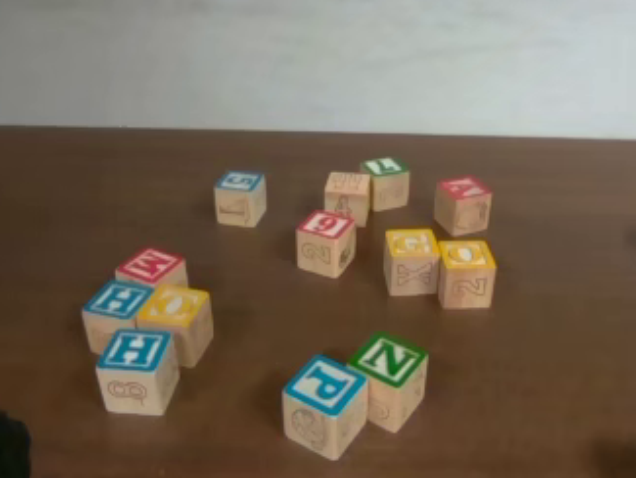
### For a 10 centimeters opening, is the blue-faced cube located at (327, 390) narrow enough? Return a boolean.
true

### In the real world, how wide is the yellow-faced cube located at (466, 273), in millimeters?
I'd estimate 31 millimeters.

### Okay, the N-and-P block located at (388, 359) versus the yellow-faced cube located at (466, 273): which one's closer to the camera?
The N-and-P block is closest.

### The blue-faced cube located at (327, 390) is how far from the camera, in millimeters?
It's roughly 290 millimeters from the lens.

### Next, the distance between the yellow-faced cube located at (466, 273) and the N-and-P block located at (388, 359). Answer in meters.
About 0.094 meters apart.

